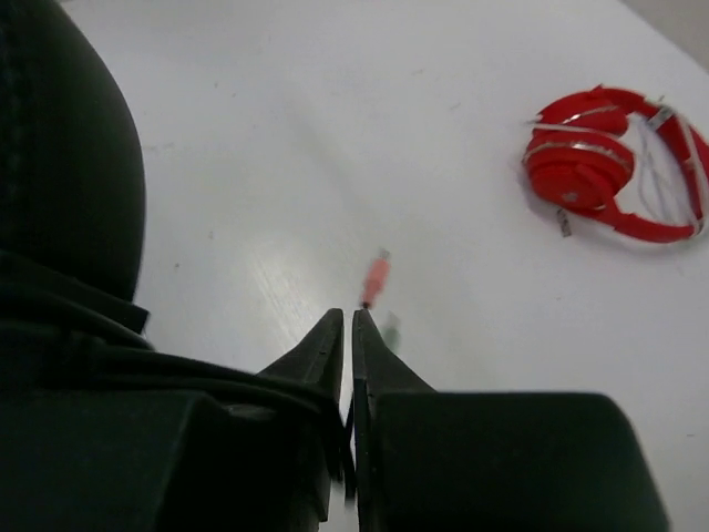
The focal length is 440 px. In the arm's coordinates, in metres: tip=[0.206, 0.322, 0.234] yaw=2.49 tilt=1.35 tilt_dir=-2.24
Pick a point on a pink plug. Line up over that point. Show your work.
Pink plug: pixel (378, 274)
Spot straight below the gripper: (347, 413)
Offset right in the picture ≈ 0.026 m
Offset up in the picture ≈ 0.119 m
Picture right, in the arm's axes = (cos(yaw), sin(yaw)) = (cos(2.49), sin(2.49)) = (-0.795, 0.606)
Picture up, in the arm's axes = (-sin(yaw), cos(yaw)) = (-0.606, -0.795)
Move = offset right * picture right + offset up * picture up = 0.026 * (-0.795, 0.606) + 0.119 * (-0.606, -0.795) = (-0.093, -0.079) m
Goal = tip + move = (0.206, 0.322) + (-0.093, -0.079) = (0.113, 0.243) m
Length of the move = sqrt((-0.093)^2 + (-0.079)^2) = 0.122 m
Lined up to begin with (within 0.02 m)? 0.122 >= 0.02, so no
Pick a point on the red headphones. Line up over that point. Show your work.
Red headphones: pixel (579, 165)
Spot straight below the gripper: (347, 413)
Offset right in the picture ≈ 0.195 m
Offset up in the picture ≈ 0.193 m
Picture right, in the arm's axes = (cos(yaw), sin(yaw)) = (cos(2.49), sin(2.49)) = (-0.795, 0.606)
Picture up, in the arm's axes = (-sin(yaw), cos(yaw)) = (-0.606, -0.795)
Move = offset right * picture right + offset up * picture up = 0.195 * (-0.795, 0.606) + 0.193 * (-0.606, -0.795) = (-0.272, -0.035) m
Goal = tip + move = (0.206, 0.322) + (-0.272, -0.035) = (-0.066, 0.287) m
Length of the move = sqrt((-0.272)^2 + (-0.035)^2) = 0.274 m
Lined up to begin with (within 0.02 m)? 0.274 >= 0.02, so no
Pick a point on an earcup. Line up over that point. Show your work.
Earcup: pixel (552, 160)
Spot straight below the gripper: (347, 413)
Offset right in the picture ≈ 0.178 m
Offset up in the picture ≈ 0.206 m
Picture right, in the arm's axes = (cos(yaw), sin(yaw)) = (cos(2.49), sin(2.49)) = (-0.795, 0.606)
Picture up, in the arm's axes = (-sin(yaw), cos(yaw)) = (-0.606, -0.795)
Move = offset right * picture right + offset up * picture up = 0.178 * (-0.795, 0.606) + 0.206 * (-0.606, -0.795) = (-0.266, -0.056) m
Goal = tip + move = (0.206, 0.322) + (-0.266, -0.056) = (-0.060, 0.266) m
Length of the move = sqrt((-0.266)^2 + (-0.056)^2) = 0.272 m
Lined up to begin with (within 0.02 m)? 0.272 >= 0.02, so no
